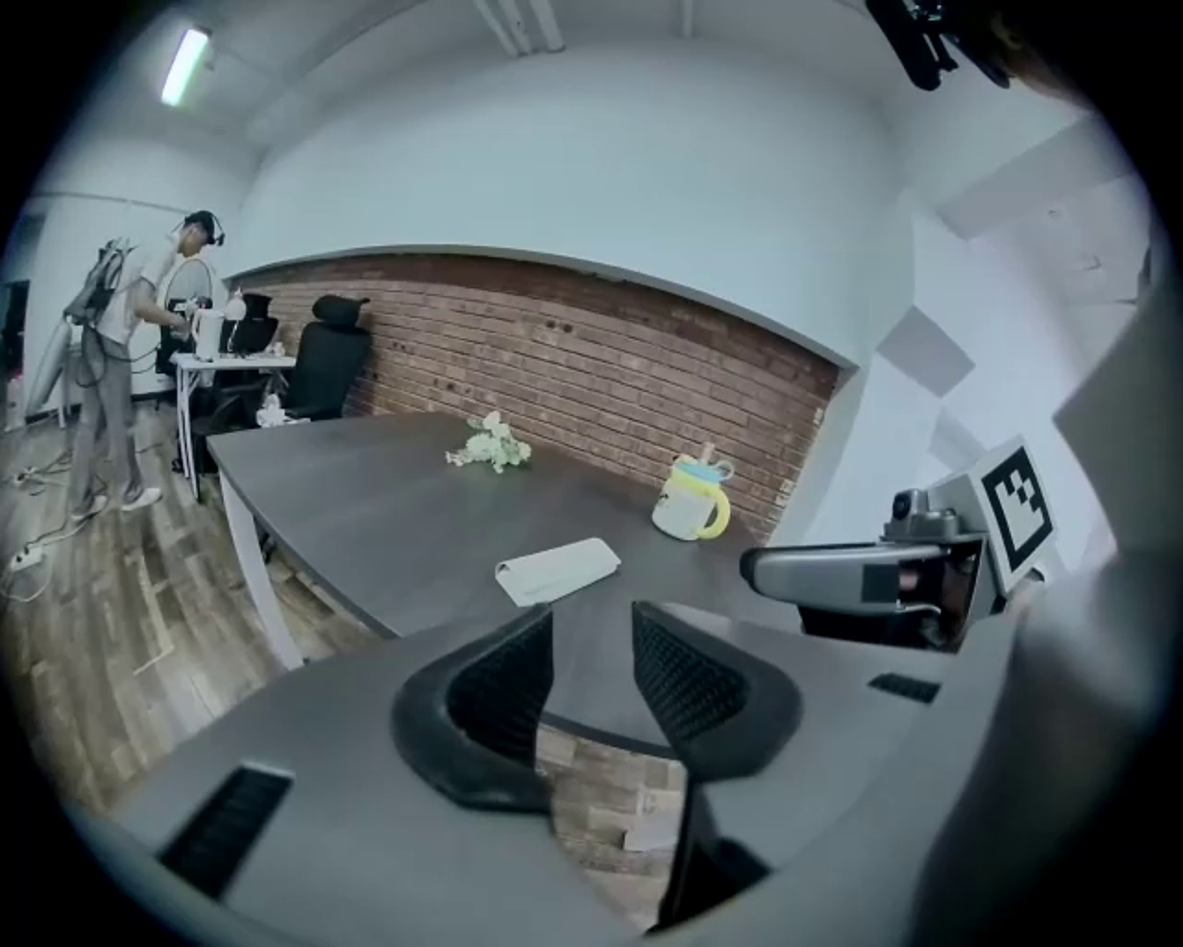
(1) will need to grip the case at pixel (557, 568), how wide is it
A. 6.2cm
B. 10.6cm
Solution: A
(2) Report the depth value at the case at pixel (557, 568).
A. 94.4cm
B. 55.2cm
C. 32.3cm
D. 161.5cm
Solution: C
